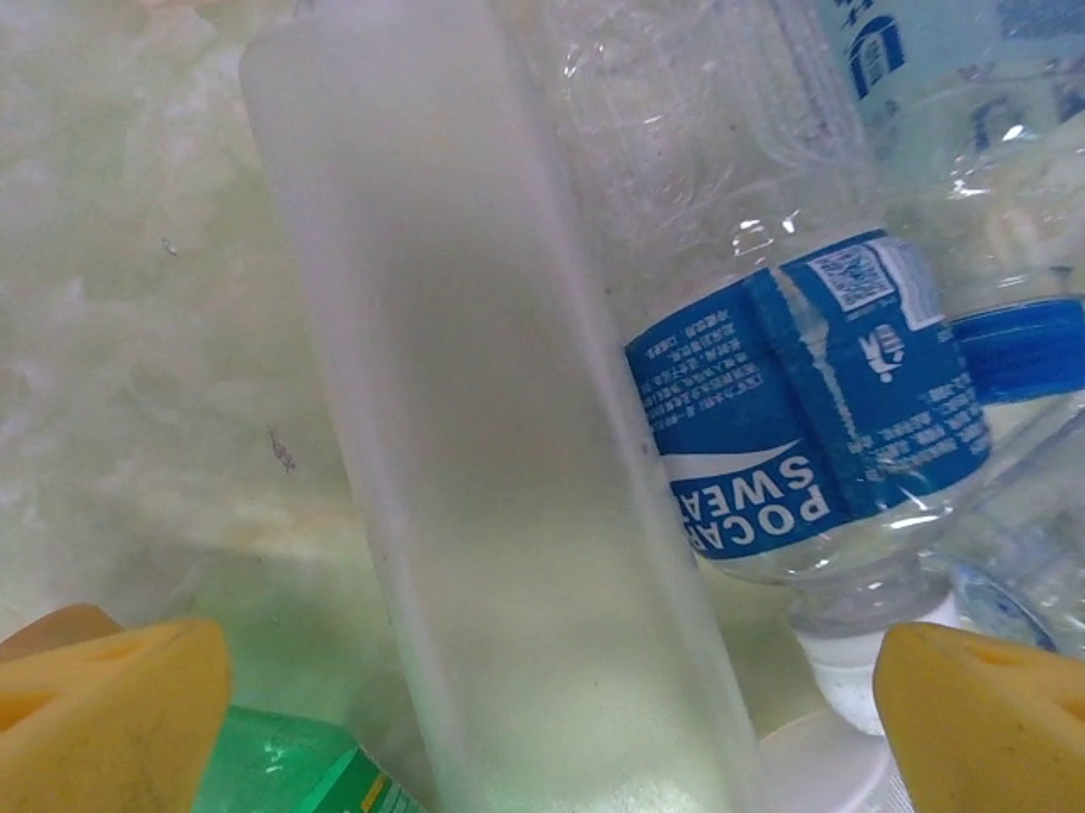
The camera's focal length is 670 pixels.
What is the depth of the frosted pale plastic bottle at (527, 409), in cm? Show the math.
Real size ~ 5.4 cm
Edge pixels: (344, 455), (629, 384)
Size in the image = sqrt((629 - 344)**2 + (455 - 384)**2) = 294 px
Distance = focal length * real size / size in the image = 670 * 5.4 / 294 = 12.3 cm
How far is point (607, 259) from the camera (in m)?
0.134
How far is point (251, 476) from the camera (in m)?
0.165
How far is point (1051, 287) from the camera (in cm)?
14.0
